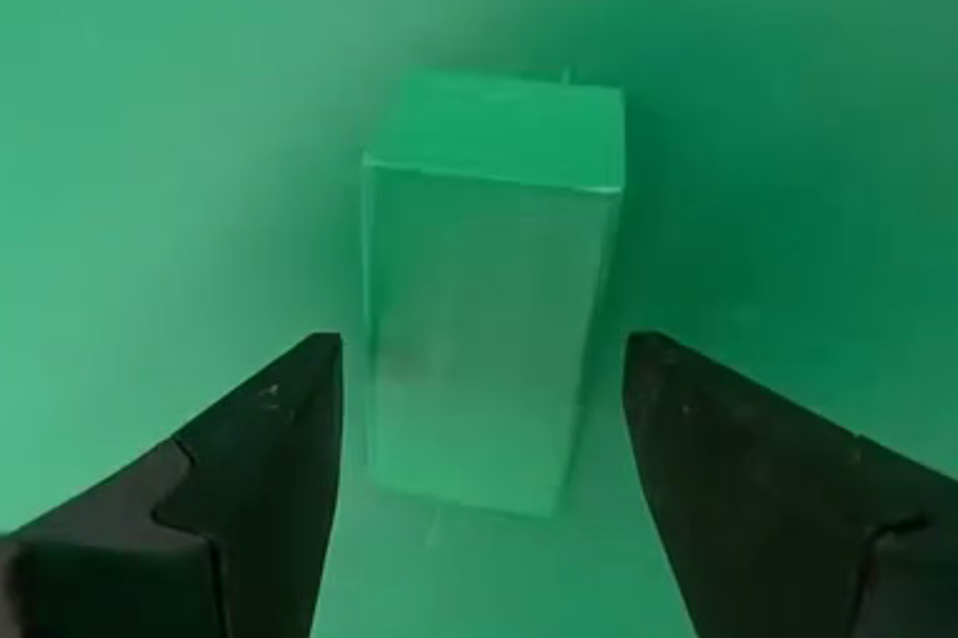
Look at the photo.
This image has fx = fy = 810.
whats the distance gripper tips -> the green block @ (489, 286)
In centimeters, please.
That's about 1.6 centimeters.
